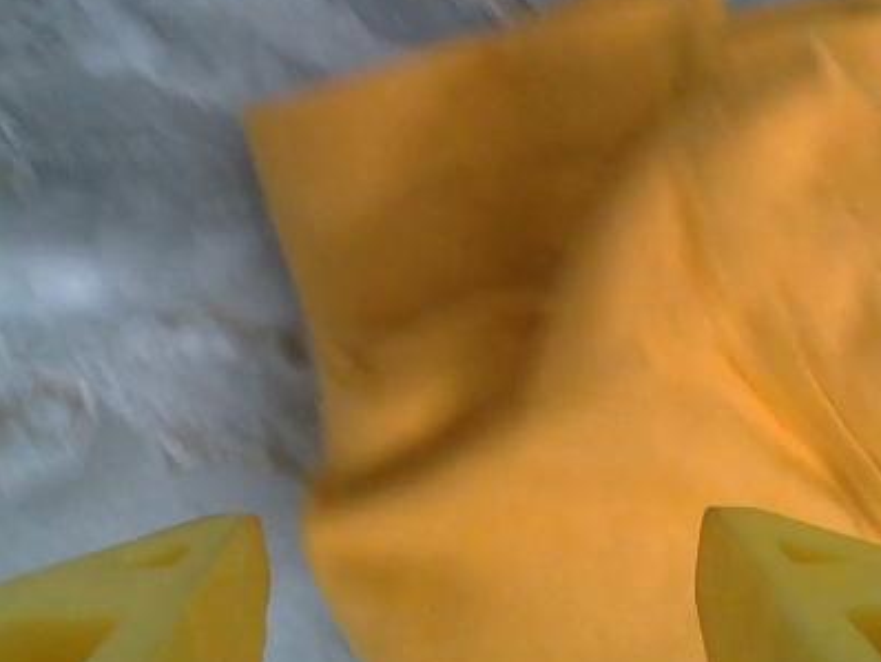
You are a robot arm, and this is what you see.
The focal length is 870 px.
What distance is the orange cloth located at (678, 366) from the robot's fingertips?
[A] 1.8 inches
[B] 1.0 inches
A
